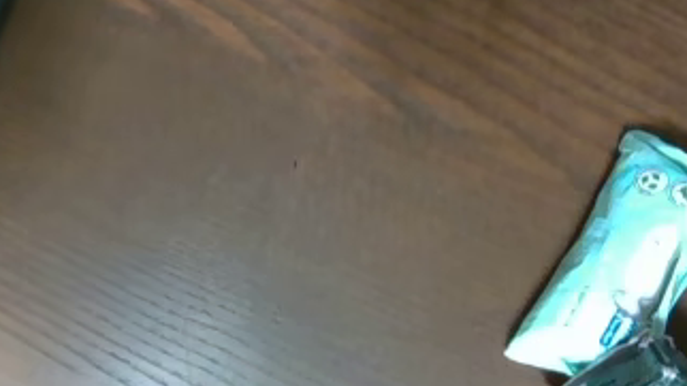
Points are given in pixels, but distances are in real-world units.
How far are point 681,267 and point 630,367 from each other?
55mm

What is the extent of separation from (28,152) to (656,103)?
309mm

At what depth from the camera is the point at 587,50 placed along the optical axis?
0.347 m

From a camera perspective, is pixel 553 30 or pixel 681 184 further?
pixel 553 30

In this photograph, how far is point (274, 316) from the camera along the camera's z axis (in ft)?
1.113

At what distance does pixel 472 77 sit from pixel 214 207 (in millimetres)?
141

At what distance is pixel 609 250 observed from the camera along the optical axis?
12.71 inches

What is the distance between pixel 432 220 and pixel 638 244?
9.4 cm

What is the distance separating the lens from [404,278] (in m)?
0.342

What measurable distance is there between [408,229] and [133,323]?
14.4 cm

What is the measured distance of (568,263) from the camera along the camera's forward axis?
13.20 inches

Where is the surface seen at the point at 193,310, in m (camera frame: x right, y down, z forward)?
(-0.075, 0.058, 0.338)

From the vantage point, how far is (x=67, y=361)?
0.335 metres

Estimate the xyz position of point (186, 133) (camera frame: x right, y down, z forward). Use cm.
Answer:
(-7.7, -2.9, 33.8)

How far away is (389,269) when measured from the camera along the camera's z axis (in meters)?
0.342

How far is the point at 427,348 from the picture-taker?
343 millimetres

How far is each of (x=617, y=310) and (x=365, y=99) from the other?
0.152 m

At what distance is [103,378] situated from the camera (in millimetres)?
335

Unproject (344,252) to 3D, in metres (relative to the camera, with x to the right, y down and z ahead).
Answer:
(0.000, 0.030, 0.341)
